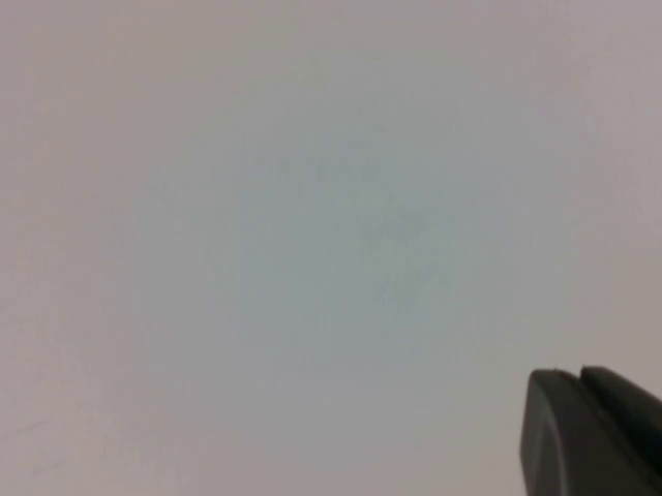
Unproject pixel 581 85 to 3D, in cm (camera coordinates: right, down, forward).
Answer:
(11.9, -8.0, 29.4)

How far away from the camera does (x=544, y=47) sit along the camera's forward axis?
29.1cm

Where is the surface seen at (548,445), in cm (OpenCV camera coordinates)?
(3.3, 2.9, 9.5)

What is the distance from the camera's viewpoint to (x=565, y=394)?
0.098 m

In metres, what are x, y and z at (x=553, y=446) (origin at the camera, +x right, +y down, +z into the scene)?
(0.033, 0.027, 0.091)

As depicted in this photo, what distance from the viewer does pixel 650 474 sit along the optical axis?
0.076m

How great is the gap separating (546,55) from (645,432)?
24.2 cm

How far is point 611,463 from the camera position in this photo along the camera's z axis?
7.8cm

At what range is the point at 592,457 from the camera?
80mm

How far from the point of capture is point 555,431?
8.9cm

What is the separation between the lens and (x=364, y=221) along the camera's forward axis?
0.965ft

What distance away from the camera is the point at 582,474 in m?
0.076

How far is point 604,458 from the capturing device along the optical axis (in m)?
0.079
